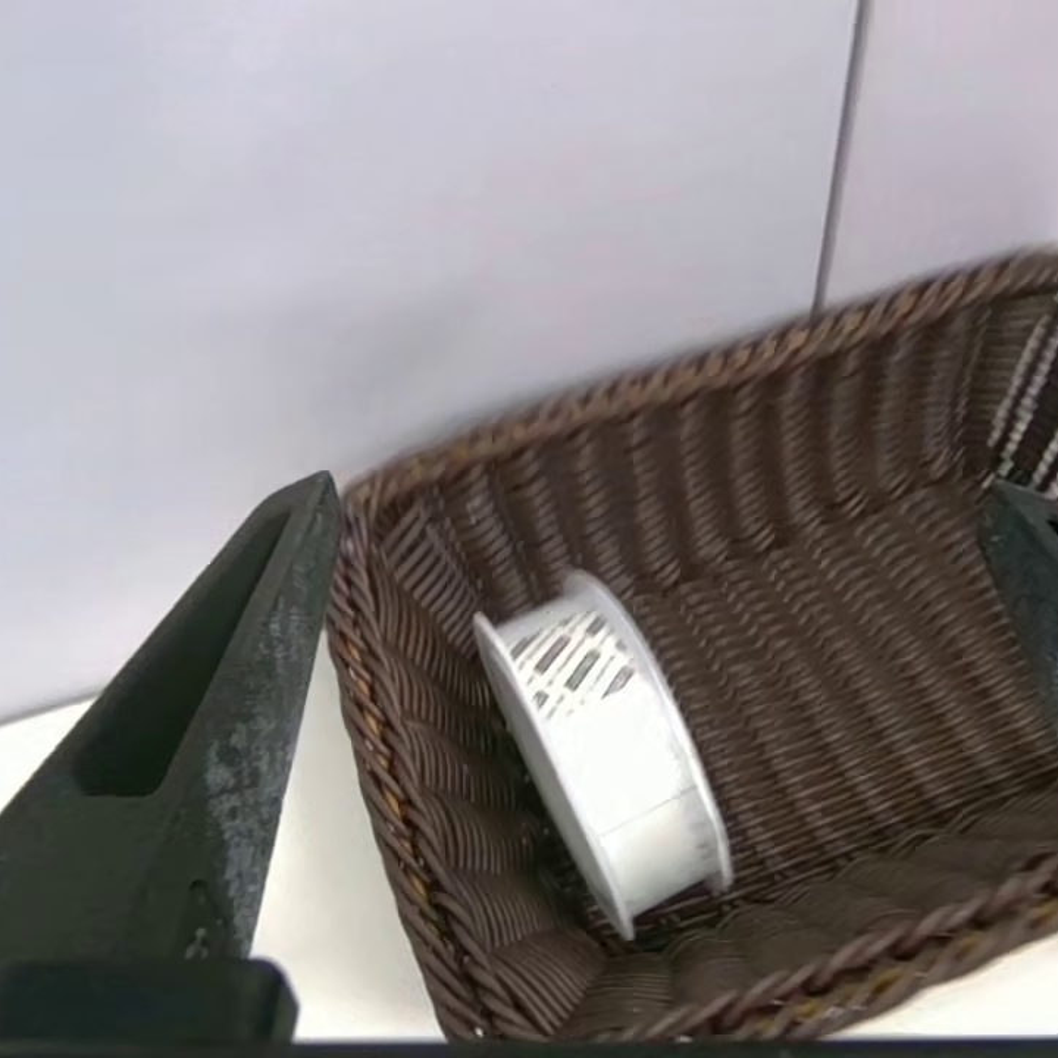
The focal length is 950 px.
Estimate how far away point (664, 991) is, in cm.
25.0
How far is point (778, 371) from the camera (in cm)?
32.8
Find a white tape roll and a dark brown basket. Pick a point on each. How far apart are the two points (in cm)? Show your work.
White tape roll: at (576, 673), depth ≈ 26.1 cm
Dark brown basket: at (753, 479), depth ≈ 36.8 cm
Gap in the image plane ≈ 9.0 cm
Depth gap = 36.8 − 26.1 = 10.7 cm
Total distance = √(gap in the image plane² + depth gap²) = √(9.0² + 10.7²) = 14.0 cm
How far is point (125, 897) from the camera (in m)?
0.07
